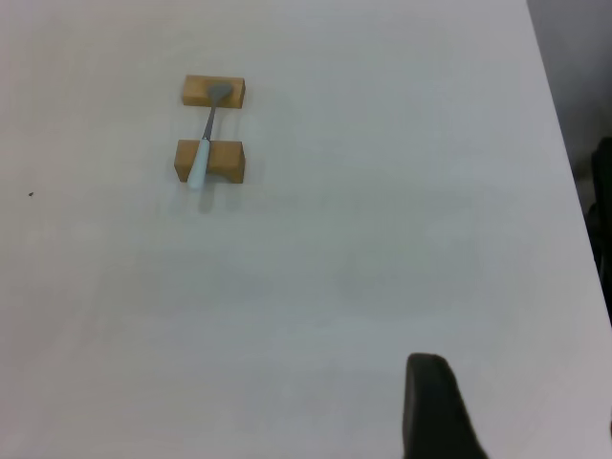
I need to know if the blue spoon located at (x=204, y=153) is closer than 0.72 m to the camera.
Yes
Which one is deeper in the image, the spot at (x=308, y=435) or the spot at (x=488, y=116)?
spot at (x=488, y=116)
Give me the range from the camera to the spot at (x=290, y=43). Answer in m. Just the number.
0.641
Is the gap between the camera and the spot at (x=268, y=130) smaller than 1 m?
Yes
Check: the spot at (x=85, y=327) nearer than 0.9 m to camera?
Yes
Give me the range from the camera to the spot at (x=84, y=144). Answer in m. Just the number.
0.576
